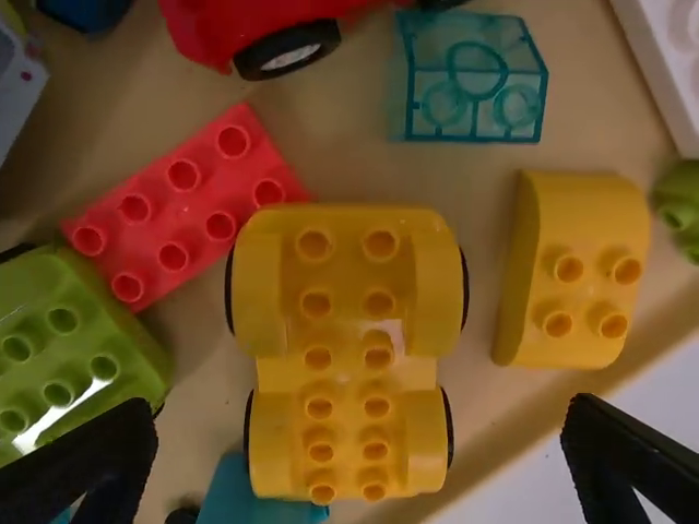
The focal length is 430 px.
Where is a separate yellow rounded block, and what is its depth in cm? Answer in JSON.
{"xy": [589, 268], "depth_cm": 11.7}
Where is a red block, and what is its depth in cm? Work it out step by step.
Position in the image: (187, 201)
Opposite edges: (100, 268), (275, 150)
Span in pixels = sqrt((275 - 100)^2 + (268 - 150)^2) = 211 px
True span: about 6.0 cm
Depth = focal length * true span / span in pixels = 430 * 6.0 / 211 = 12.2 cm
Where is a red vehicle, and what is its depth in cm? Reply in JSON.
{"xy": [246, 33], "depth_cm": 9.0}
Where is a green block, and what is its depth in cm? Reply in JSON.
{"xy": [71, 349], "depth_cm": 11.5}
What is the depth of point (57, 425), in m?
0.120
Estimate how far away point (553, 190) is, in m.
0.120
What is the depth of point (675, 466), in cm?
6.3
